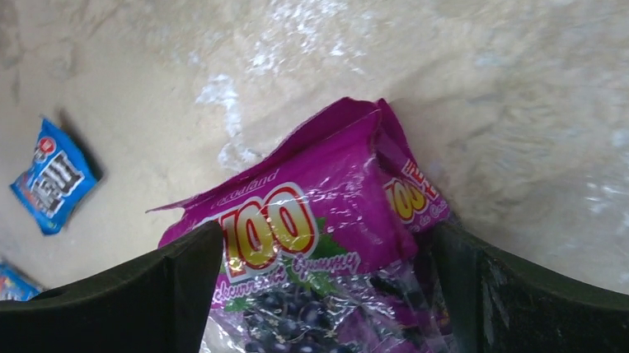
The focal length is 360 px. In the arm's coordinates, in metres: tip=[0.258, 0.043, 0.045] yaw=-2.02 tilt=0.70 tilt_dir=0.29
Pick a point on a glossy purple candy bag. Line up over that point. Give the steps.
Glossy purple candy bag: pixel (323, 309)
Spot straight below the gripper: (327, 226)
Gap right in the picture ≈ 0.011 m
Gap up in the picture ≈ -0.023 m
Picture right, in the arm's axes = (cos(yaw), sin(yaw)) = (cos(-2.02), sin(-2.02)) = (-0.434, -0.901)
Picture up, in the arm's axes = (-sin(yaw), cos(yaw)) = (0.901, -0.434)
Move = gap right × picture right + gap up × picture up = 0.011 × (-0.434, -0.901) + (-0.023) × (0.901, -0.434) = (-0.025, 0.000) m
New position = tip + move = (0.258, 0.043) + (-0.025, 0.000) = (0.233, 0.043) m
Distance to move = √((-0.025)² + 0.000²) = 0.025 m
Already lined up (within 0.02 m)? 0.025 ≥ 0.02, so no
